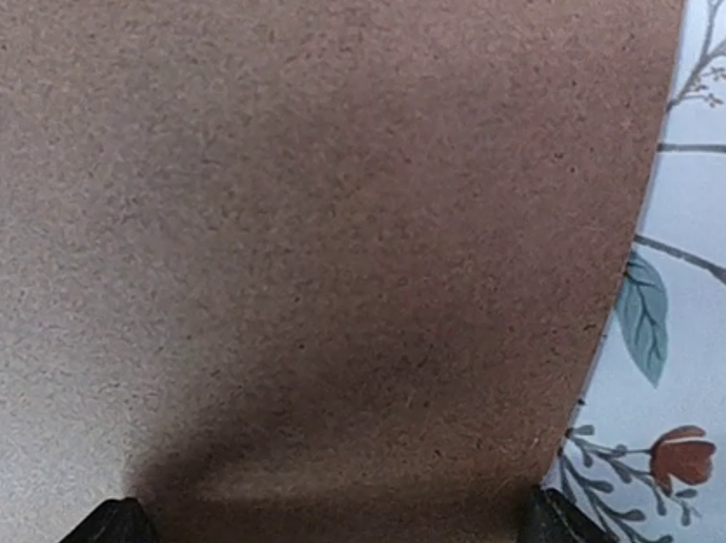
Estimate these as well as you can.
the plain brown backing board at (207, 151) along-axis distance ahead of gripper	0.9 in.
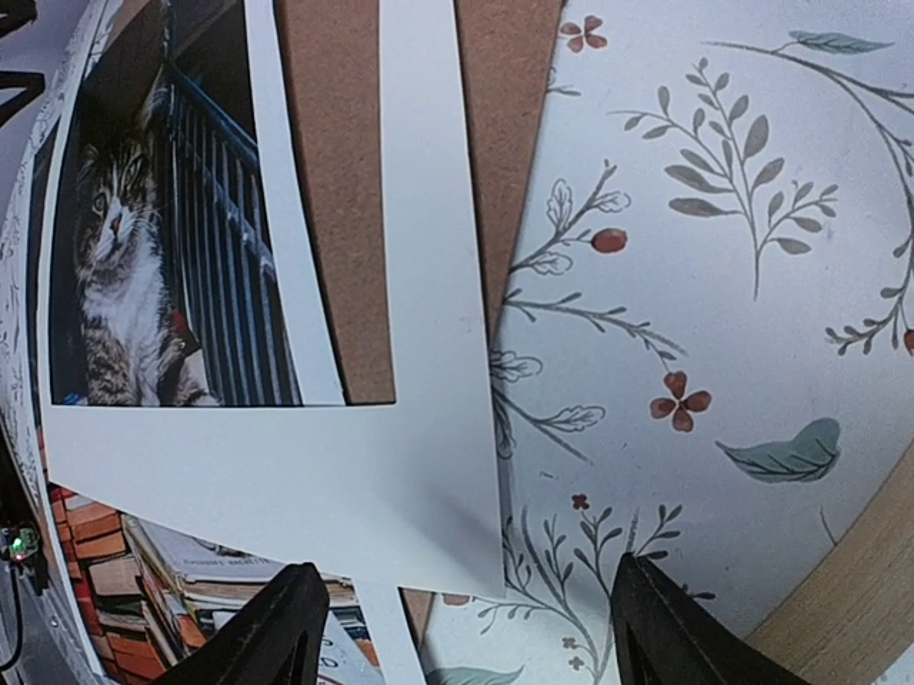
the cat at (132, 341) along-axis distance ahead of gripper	3.8 in.
